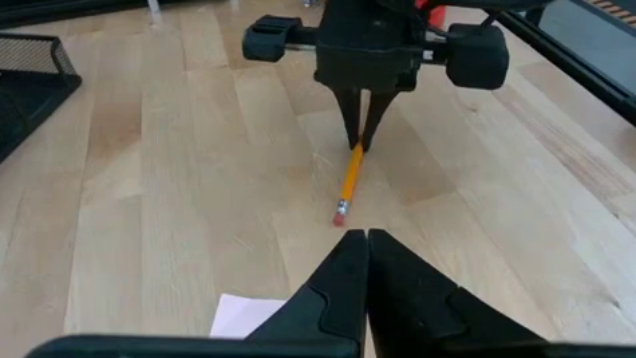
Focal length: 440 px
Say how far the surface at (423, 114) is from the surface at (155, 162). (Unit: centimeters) The straight-line distance between the surface at (423, 114) and the surface at (155, 162) is 24.0cm.
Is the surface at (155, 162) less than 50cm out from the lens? yes
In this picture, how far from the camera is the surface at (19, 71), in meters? Looking through the camera, the surface at (19, 71) is about 0.453m away.
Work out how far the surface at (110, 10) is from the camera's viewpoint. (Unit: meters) Along the camera's viewing axis, the surface at (110, 10) is 0.575m out.
